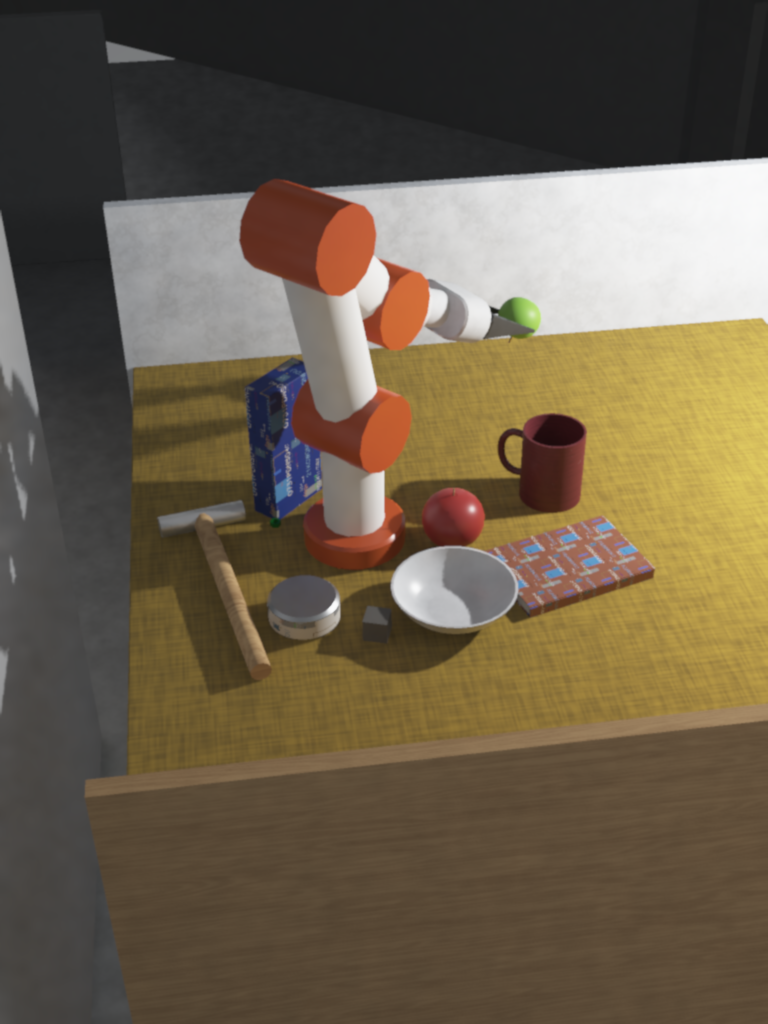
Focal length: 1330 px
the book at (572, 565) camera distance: 5.4 ft
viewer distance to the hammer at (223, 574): 5.3 ft
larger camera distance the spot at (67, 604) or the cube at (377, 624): the spot at (67, 604)
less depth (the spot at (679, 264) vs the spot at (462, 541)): the spot at (462, 541)
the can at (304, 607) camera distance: 5.1 ft
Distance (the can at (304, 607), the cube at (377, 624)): 0.3 ft
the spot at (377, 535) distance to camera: 5.5 ft
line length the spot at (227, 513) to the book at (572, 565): 1.5 ft
